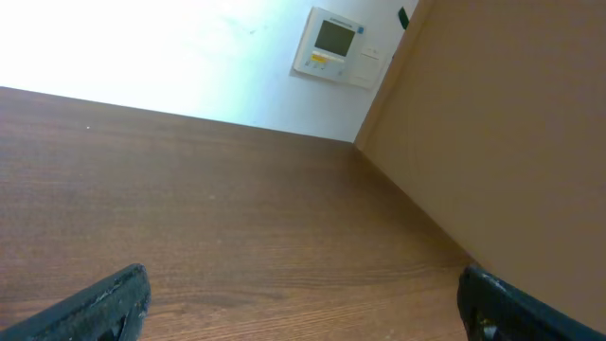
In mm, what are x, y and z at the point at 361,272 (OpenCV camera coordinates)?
(77, 130, 388)

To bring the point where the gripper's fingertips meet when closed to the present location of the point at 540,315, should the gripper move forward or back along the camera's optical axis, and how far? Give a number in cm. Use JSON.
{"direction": "back", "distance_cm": 3.1}

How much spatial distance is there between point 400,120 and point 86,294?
2.298 feet

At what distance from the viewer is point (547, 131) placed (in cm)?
45.2

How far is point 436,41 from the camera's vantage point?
0.63m

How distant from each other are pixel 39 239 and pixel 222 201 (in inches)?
7.50

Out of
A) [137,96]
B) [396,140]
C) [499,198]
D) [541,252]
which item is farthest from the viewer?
[396,140]

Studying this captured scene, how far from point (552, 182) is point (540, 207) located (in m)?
0.04

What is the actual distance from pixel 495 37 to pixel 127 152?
0.63 m

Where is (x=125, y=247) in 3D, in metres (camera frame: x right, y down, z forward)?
(-0.170, 0.076, 0.297)

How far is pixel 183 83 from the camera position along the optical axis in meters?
0.57

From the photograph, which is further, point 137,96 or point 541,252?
point 137,96

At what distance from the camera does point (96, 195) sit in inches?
13.39

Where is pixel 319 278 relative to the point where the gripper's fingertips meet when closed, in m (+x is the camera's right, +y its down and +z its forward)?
(0.022, 0.091, 0.259)

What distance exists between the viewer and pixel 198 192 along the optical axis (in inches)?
16.14

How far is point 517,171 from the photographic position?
0.48m

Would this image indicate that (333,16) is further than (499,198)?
Yes

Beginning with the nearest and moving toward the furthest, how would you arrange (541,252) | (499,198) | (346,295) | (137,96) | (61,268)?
(61,268) < (346,295) < (541,252) < (499,198) < (137,96)

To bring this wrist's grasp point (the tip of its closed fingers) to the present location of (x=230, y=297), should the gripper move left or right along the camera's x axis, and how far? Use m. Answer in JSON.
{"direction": "left", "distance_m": 0.066}

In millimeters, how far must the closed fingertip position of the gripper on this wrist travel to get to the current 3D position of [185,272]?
239

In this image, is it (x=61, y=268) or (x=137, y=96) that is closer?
(x=61, y=268)

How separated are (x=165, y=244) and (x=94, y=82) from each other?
0.36 meters

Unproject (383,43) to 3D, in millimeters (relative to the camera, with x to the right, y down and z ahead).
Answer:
(185, -283, 685)

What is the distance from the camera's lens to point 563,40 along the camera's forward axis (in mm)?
446

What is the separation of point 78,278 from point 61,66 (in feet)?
1.27

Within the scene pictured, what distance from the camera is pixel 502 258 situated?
0.49 metres

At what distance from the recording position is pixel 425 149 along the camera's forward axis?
0.63 meters
